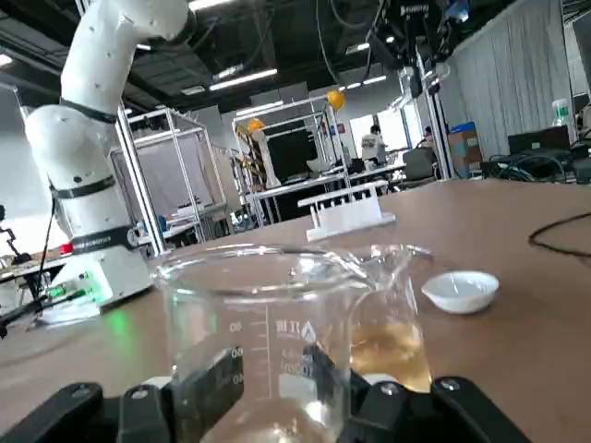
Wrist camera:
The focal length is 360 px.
depth to the surface at [456, 295] ... 0.343 meters.
depth to the surface at [345, 417] ... 0.117 meters.
depth to the surface at [328, 367] ... 0.116 meters.
depth to the surface at [210, 341] ... 0.111 meters.
depth to the surface at [210, 257] ... 0.160 meters.
depth to the surface at [557, 407] ... 0.205 meters.
